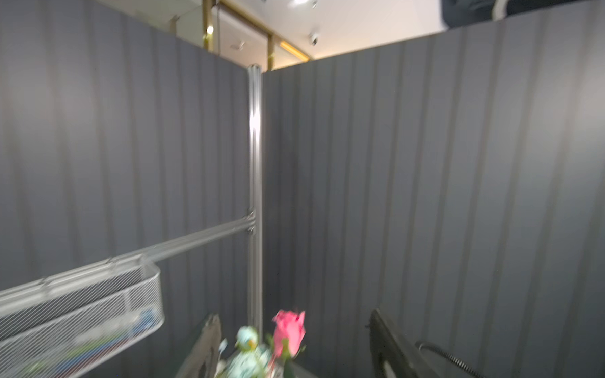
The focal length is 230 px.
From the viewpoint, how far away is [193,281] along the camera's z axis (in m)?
0.656

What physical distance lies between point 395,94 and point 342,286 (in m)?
0.513

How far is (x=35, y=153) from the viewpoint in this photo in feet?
1.196

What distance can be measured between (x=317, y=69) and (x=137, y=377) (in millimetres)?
891

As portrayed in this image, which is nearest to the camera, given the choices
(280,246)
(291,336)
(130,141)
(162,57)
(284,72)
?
(291,336)

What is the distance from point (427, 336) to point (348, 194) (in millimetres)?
385

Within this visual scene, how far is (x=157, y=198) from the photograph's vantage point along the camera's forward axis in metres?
0.541

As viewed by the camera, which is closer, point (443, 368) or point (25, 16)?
point (25, 16)

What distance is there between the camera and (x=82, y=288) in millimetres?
414

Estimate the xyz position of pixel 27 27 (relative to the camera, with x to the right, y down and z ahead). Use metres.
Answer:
(-0.433, -0.238, 0.344)

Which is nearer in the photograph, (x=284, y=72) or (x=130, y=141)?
(x=130, y=141)

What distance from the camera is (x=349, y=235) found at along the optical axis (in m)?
0.657

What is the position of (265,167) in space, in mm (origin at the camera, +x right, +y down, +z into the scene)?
(-133, -70, 795)

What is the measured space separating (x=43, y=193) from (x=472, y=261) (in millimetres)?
848

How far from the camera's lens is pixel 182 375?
61 mm

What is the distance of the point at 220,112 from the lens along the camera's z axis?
66.9 cm

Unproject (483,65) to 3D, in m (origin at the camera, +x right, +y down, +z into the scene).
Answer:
(0.358, -0.229, 0.467)

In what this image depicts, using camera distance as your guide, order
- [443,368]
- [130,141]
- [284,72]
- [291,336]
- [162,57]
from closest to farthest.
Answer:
[291,336] < [130,141] < [162,57] < [443,368] < [284,72]

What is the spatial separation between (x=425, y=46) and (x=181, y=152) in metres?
0.621

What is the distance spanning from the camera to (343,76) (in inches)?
24.08

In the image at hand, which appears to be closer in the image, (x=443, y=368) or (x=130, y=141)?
(x=130, y=141)

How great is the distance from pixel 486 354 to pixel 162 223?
2.656ft

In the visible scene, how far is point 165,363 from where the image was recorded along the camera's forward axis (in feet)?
1.984
